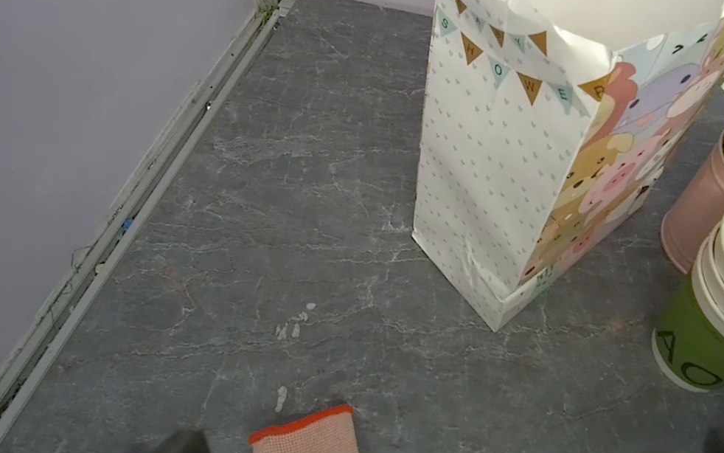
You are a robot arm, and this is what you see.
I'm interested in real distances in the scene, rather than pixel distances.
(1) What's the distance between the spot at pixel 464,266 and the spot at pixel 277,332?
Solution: Around 155 mm
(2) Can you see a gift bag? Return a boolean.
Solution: True
